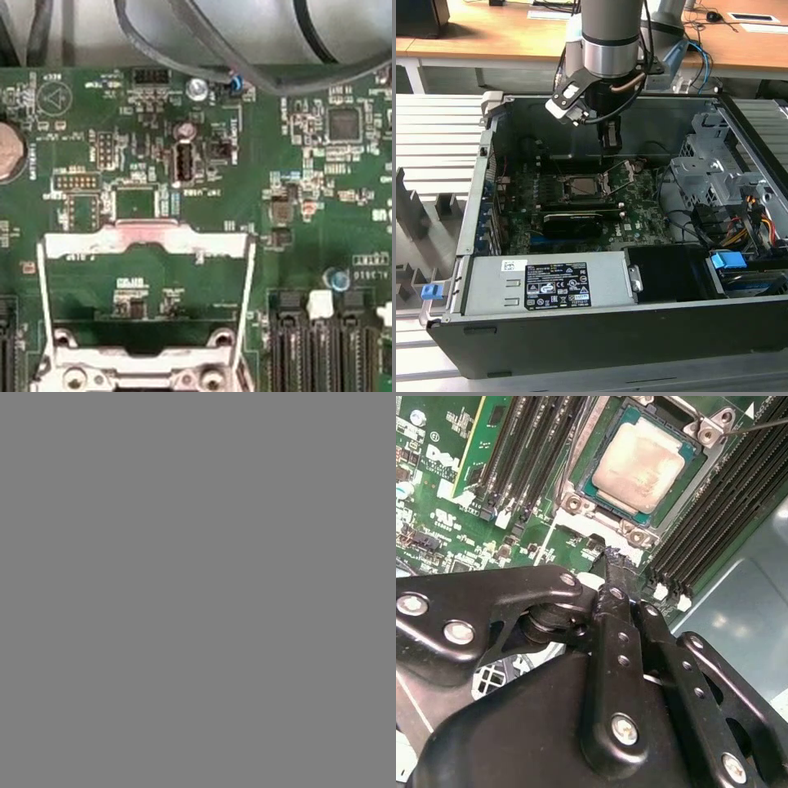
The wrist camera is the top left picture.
- the cpu cover near (147, 233) / the green board near (86, 180) distance (centimeters): 3
- the cpu cover near (147, 233) depth value (centimeters): 22
- distance from camera to the green board near (86, 180) (centimeters): 23
- point (160, 236) z distance from camera (centimeters): 22
